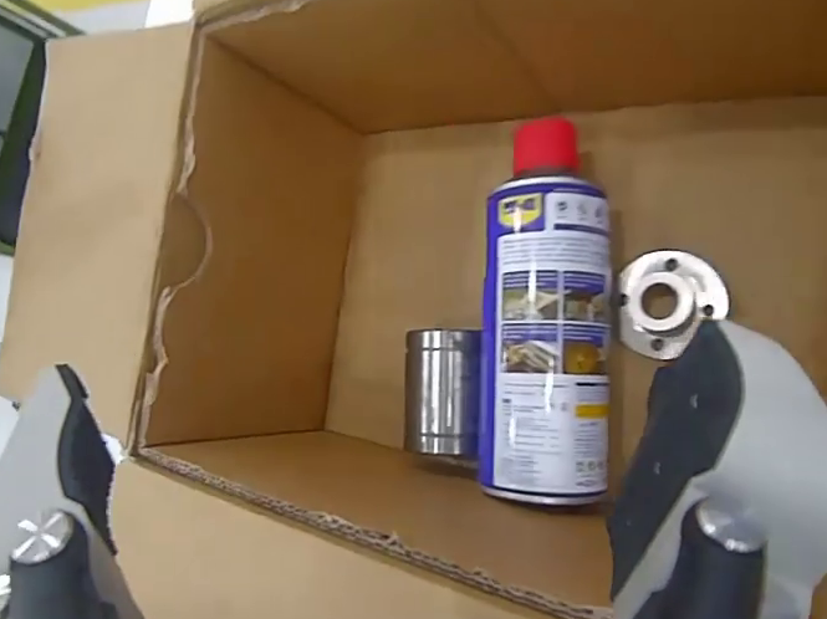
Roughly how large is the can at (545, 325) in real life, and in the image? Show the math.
Real size ~ 19.6 cm
Opposite edges: (541, 507), (551, 118)
Size in pixels = sqrt((551 - 541)**2 + (507 - 118)**2) = 389 px
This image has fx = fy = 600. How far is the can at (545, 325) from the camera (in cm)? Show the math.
Distance = focal length * real size / size in pixels = 600 * 19.6 / 389 = 30.2 cm
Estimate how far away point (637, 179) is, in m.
0.323
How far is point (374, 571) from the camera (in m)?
0.214
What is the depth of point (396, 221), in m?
0.410
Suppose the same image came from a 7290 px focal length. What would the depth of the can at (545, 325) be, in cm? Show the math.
Distance = focal length * real size / size in pixels = 7290 * 19.6 / 389 = 367.3 cm
